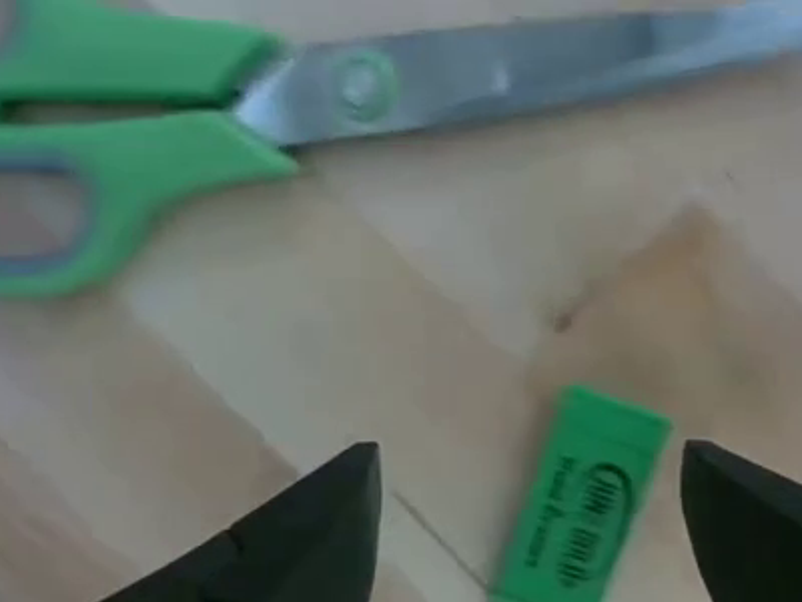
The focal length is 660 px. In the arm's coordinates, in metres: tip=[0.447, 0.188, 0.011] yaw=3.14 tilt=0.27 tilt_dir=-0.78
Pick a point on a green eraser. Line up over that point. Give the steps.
Green eraser: pixel (580, 510)
Where the gripper would land: (561, 449)
Gap right in the image ~ 0.003 m
Gap up in the image ~ -0.012 m
Image right, in the arm's axes = (cos(yaw), sin(yaw)) = (cos(3.14), sin(3.14)) = (-1.000, 0.002)
Image up, in the arm's axes = (-sin(yaw), cos(yaw)) = (-0.002, -1.000)
Move = gap right * image right + gap up * image up = 0.003 * (-1.000, 0.002) + (-0.012) * (-0.002, -1.000) = (-0.003, 0.012) m
Goal = tip + move = (0.447, 0.188) + (-0.003, 0.012) = (0.444, 0.200) m
Distance to move = sqrt((-0.003)**2 + 0.012**2) = 0.012 m
Lined up already (within 0.02 m)? 0.012 < 0.02, so yes
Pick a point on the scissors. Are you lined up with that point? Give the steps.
Scissors: pixel (111, 121)
Where the gripper would land: (561, 449)
Gap right in the image ~ -0.088 m
Gap up in the image ~ 0.061 m
Image right, in the arm's axes = (cos(yaw), sin(yaw)) = (cos(3.14), sin(3.14)) = (-1.000, 0.002)
Image up, in the arm's axes = (-sin(yaw), cos(yaw)) = (-0.002, -1.000)
Move = gap right * image right + gap up * image up = -0.088 * (-1.000, 0.002) + 0.061 * (-0.002, -1.000) = (0.088, -0.061) m
Goal = tip + move = (0.447, 0.188) + (0.088, -0.061) = (0.535, 0.127) m
Distance to move = sqrt(0.088**2 + (-0.061)**2) = 0.107 m
Lined up (within 0.02 m)? 0.107 >= 0.02, so no
